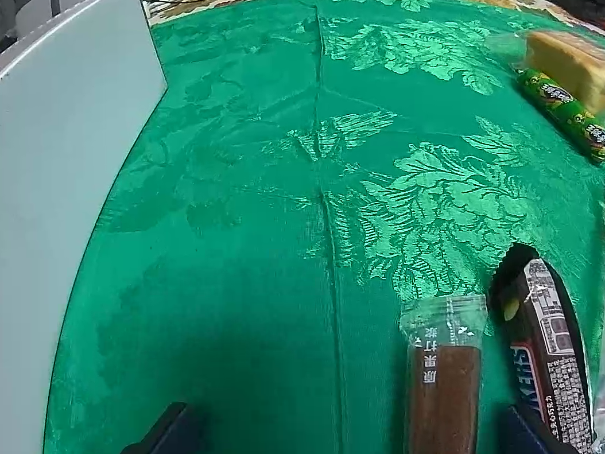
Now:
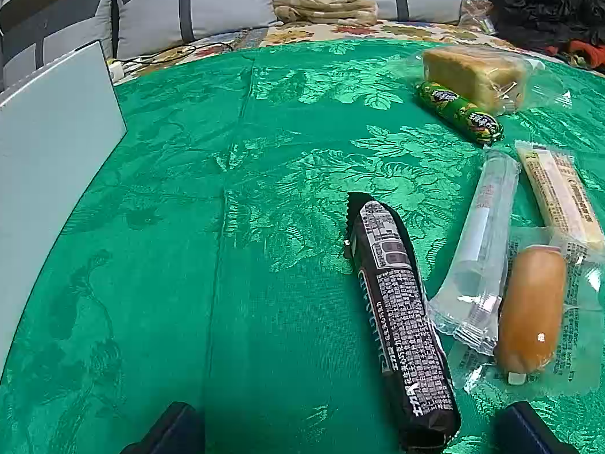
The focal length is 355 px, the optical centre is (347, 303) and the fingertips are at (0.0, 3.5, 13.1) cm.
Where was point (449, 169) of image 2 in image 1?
[570, 192]
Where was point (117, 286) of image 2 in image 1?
[194, 324]
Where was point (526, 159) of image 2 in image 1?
out of view
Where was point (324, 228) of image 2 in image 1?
[457, 266]
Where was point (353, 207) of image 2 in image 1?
[513, 259]
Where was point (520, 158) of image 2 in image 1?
out of view
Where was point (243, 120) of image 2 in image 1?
[322, 87]
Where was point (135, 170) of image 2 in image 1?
[187, 144]
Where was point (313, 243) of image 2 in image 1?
[447, 286]
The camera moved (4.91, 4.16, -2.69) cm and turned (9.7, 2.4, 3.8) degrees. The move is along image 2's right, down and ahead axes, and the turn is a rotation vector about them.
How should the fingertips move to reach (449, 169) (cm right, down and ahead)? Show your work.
Same point in image 1: (570, 192)
Lens distortion: too large to triangulate
Depth by eye ≈ 20.0 cm
Right of the camera ≈ 6.3 cm
Down from the camera ≈ -8.3 cm
Offset = (right, down, depth) − fingertips = (6.3, -8.3, 20.0) − (0.0, 3.5, 13.1) = (6.3, -11.8, 6.9) cm
Would the fingertips close on that exact spot? no
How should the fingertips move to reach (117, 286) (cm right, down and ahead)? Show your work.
Same point in image 1: (194, 324)
Lens distortion: significant, but it mostly cancels in the depth
Corrected for the turn = (194, 324) rotated by (-9.7, -2.4, -3.8) degrees = (175, 398)
Disparity in y = 398 − 286 = 112 px
Pixels from centre = 398 − 303 = 95 px
Depth = (focal length × move down − pixels from centre × move ahead) / disparity = (355 × 4.16 − 95 × (-2.69)) / 112 = (1476.8 − (-255.55)) / 112 = 1732.35 / 112 = 15.5 cm
Right of the camera ≈ -11.8 cm
Down from the camera ≈ -0.9 cm
Offset = (right, down, depth) − fingertips = (-11.8, -0.9, 15.5) − (0.0, 3.5, 13.1) = (-11.8, -4.4, 2.4) cm
Would the fingertips close on that exact spot? no
